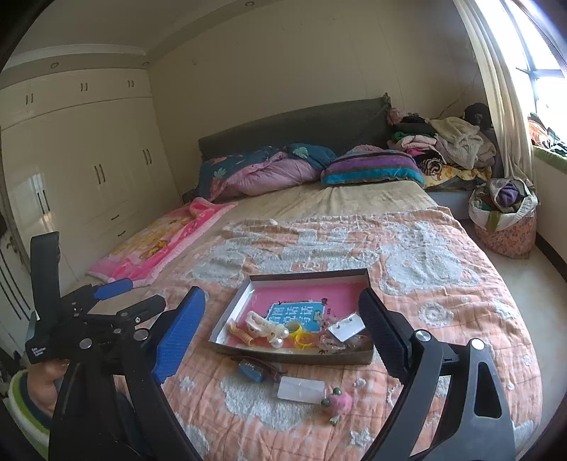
The actual distance between the shallow pink-lined cardboard tray at (234, 312) and pixel (144, 123) is close to 10.0 feet.
The scene depth at the shallow pink-lined cardboard tray at (234, 312) is 1.5 feet.
From the look of it, pixel (308, 256) is 2.1 feet from the camera.
As the crow flies, pixel (203, 127) to pixel (262, 275) is 8.3 feet.
The depth of pixel (389, 198) is 3.0 feet.
